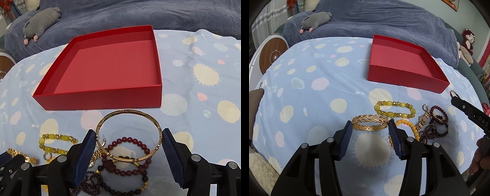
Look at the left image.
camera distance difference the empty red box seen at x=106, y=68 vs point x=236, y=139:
17.0cm
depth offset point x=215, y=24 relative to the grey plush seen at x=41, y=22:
-28.4cm
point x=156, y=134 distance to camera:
18.0cm
